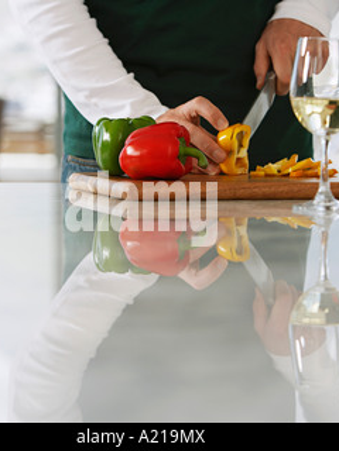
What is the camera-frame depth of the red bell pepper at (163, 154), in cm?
214.0
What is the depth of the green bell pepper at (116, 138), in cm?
228.0
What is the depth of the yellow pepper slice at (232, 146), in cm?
219.6
